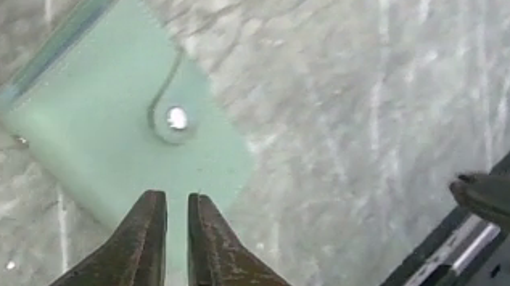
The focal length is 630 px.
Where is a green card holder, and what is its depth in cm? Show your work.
Pixel: (113, 108)
Edge pixels: (69, 194), (196, 67)
Span in the image = sqrt((196 - 69)^2 + (194 - 67)^2) = 180 px
Real span: about 7.7 cm
Distance from the camera = focal length * real span / span in the image = 630 * 7.7 / 180 = 26.9 cm
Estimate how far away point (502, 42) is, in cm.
49.2
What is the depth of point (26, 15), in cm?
25.1
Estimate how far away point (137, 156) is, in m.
0.265
